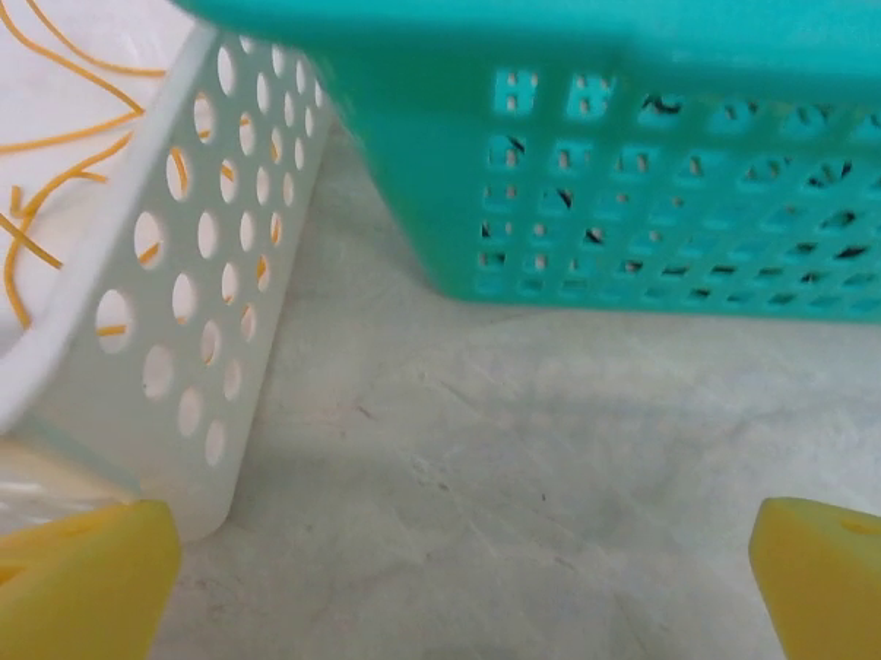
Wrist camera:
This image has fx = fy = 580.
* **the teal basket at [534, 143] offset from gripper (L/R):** Right 1.1 centimetres
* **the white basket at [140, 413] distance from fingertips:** 5.4 centimetres
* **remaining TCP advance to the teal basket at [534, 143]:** 2.2 centimetres
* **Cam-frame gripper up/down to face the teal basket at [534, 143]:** Up
